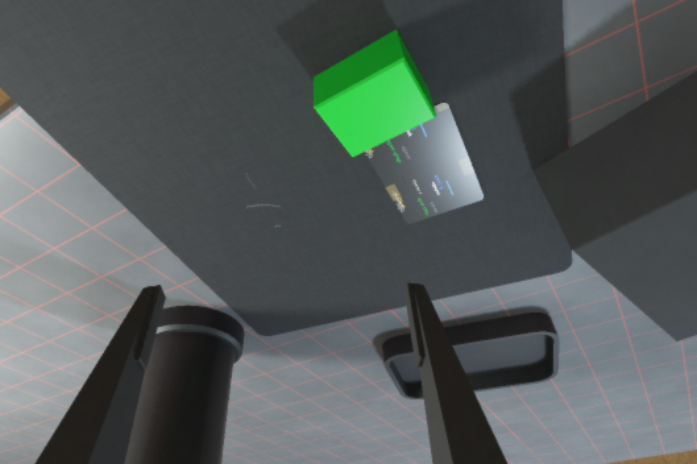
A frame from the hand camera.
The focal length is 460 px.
The Euclidean distance from the gripper fingertips to the block near (373,95) is one hundred twenty-one millimetres.
With the gripper as reference, the card sits to the right.
For the fingertips to be even with the tray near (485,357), the arm must advance one hundred forty-nine millimetres.
To be level with the card, the gripper must still advance one hundred forty-five millimetres.
The lateral shift required before the jaws line up with the tray is one hundred seventy-nine millimetres right.
